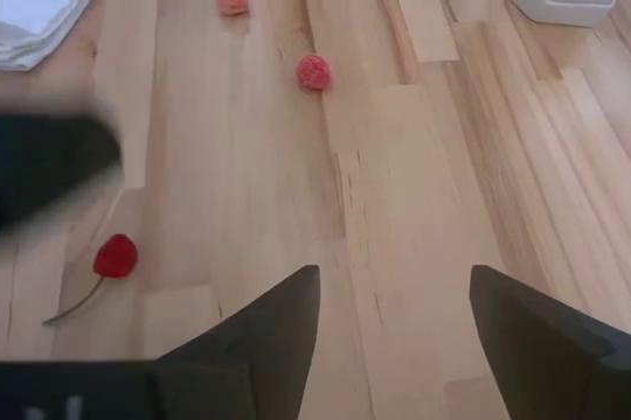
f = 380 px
> how far r the fingers from the stem at pixel x=89, y=295
The gap is 23.2cm.
